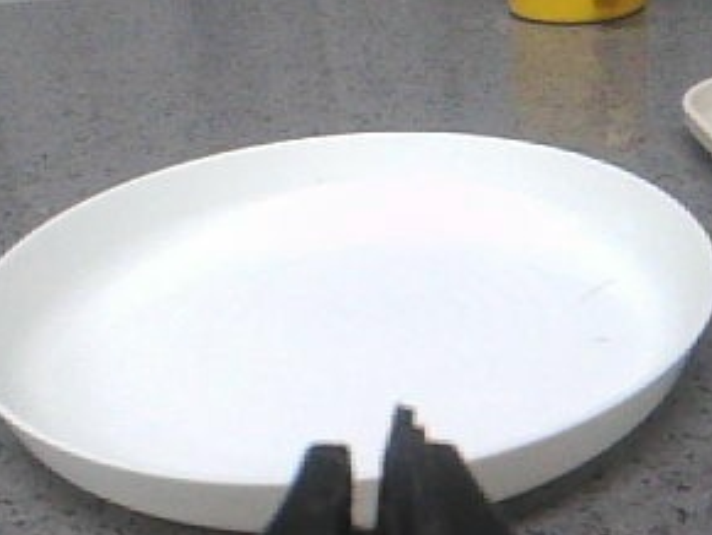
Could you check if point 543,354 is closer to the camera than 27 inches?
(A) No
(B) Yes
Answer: (B)
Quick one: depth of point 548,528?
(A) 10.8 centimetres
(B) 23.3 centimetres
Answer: (B)
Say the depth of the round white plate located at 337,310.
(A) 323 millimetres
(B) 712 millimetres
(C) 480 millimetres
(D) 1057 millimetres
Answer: (A)
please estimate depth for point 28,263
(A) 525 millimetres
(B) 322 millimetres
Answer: (B)
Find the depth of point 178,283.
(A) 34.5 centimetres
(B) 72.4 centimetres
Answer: (A)
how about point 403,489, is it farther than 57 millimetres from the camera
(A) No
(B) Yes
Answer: (B)
